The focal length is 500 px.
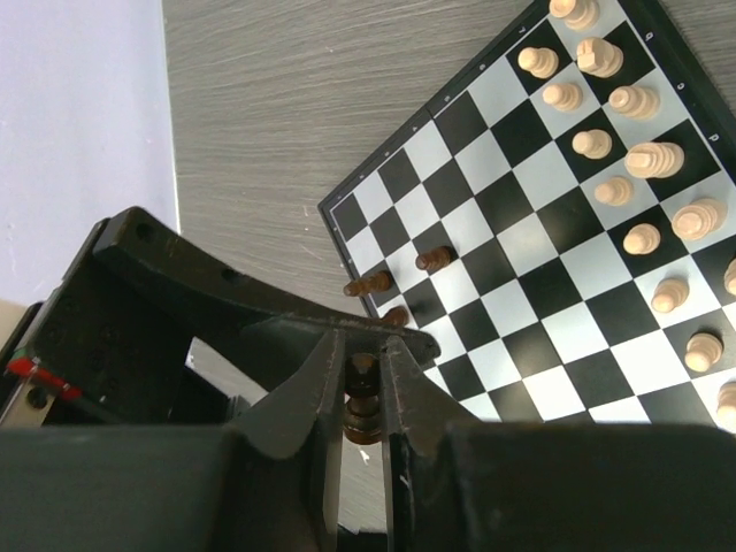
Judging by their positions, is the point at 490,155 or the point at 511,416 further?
the point at 511,416

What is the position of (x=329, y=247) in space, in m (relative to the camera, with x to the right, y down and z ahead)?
(-0.036, -0.026, 0.470)

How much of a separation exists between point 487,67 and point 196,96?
0.381 m

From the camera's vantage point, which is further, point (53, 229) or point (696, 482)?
point (53, 229)

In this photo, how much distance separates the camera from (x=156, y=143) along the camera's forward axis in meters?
0.688

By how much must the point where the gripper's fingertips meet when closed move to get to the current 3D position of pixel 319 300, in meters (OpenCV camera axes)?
(-0.046, 0.005, 0.344)

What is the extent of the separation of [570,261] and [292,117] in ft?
0.967

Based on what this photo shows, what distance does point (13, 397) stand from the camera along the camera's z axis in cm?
13.3

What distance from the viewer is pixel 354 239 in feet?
1.392

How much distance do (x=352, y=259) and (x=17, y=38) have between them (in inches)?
18.35

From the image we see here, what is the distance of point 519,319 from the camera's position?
33.3 centimetres

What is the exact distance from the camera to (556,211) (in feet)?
1.001

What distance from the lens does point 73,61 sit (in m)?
0.594

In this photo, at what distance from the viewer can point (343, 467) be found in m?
0.511

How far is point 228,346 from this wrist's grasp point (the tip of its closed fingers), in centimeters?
6.2

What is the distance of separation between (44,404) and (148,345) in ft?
0.115

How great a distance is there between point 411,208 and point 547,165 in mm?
109

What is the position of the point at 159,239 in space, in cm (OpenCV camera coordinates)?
(-7.0, -1.2, 16.7)

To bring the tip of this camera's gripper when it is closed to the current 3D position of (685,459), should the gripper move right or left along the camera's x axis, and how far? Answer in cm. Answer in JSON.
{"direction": "right", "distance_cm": 2.3}

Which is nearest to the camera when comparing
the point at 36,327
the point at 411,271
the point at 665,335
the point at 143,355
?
the point at 36,327

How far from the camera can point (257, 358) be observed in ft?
0.617

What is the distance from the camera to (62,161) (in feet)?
1.992

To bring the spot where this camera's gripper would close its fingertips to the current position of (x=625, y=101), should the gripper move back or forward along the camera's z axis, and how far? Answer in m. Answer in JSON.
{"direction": "forward", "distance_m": 0.085}

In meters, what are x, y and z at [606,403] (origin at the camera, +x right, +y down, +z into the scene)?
(0.148, 0.079, 0.304)

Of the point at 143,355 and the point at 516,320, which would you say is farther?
the point at 516,320

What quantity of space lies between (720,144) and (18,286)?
2.284ft

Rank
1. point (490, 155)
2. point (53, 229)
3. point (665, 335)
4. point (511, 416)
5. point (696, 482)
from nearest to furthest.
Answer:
point (696, 482)
point (665, 335)
point (490, 155)
point (511, 416)
point (53, 229)
